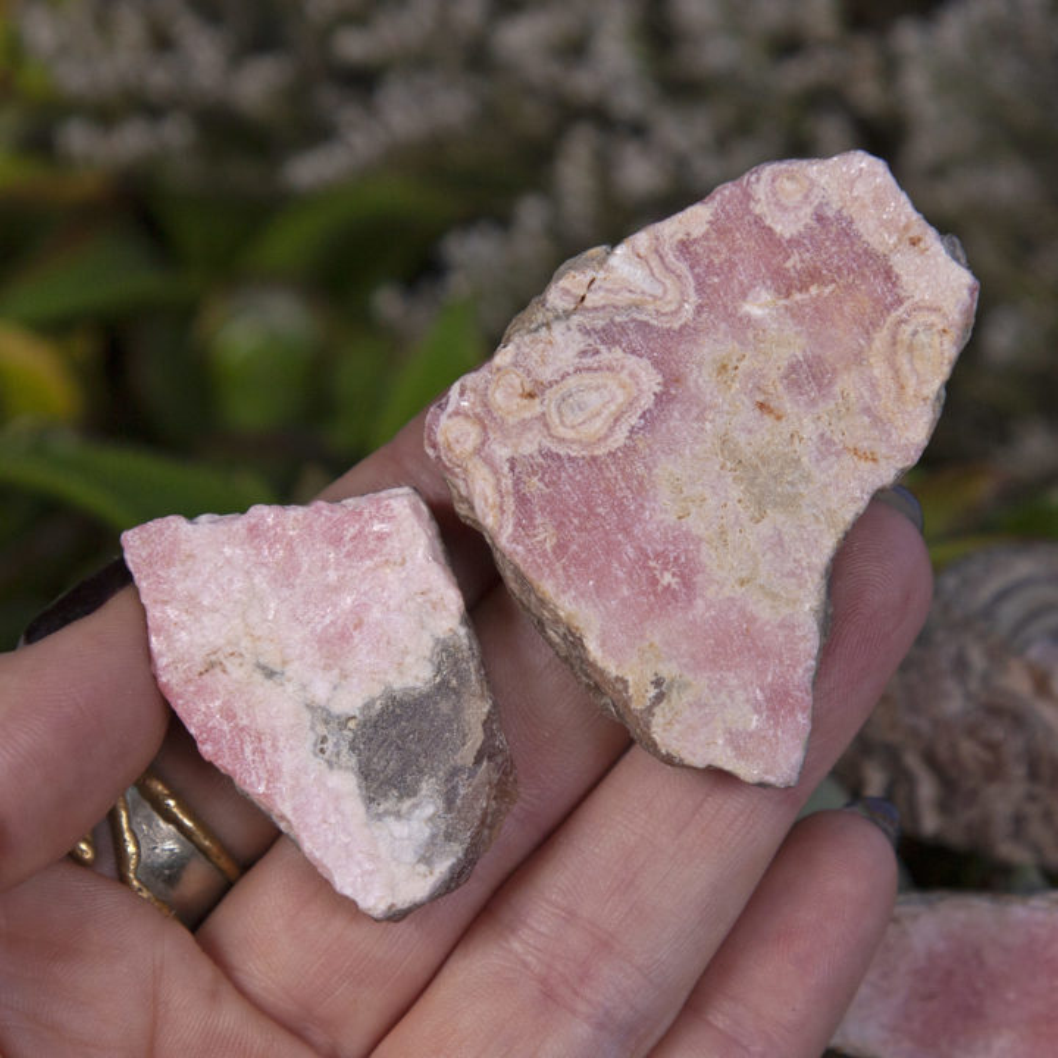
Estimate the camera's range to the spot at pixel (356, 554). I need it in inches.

Approx. 7.9 inches

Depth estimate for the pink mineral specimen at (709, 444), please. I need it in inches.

Approx. 7.9 inches

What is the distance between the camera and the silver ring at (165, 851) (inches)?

Approx. 8.0 inches

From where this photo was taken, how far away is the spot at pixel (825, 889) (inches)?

Approx. 8.1 inches

